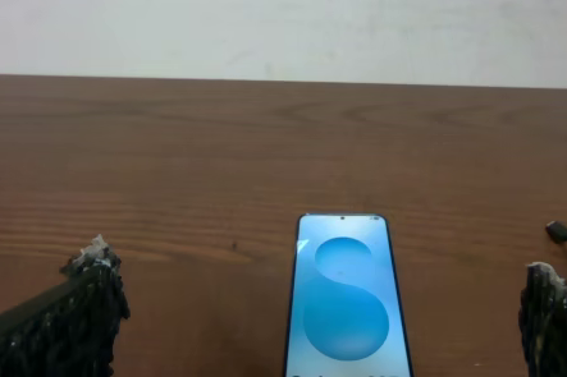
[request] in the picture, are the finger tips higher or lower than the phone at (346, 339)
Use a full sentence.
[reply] In the picture, the finger tips appear higher than the phone at (346, 339).
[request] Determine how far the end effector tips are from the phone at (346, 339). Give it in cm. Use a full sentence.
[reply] Measured from the fingertips, the phone at (346, 339) is 18.4 centimetres away.
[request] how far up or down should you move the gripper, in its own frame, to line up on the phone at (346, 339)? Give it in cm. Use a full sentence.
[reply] The gripper's vertical error to the phone at (346, 339), expressed in its own frame, is 14.8 centimetres down.
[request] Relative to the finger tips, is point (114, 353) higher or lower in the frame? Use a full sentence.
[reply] Point (114, 353) is lower in the frame.
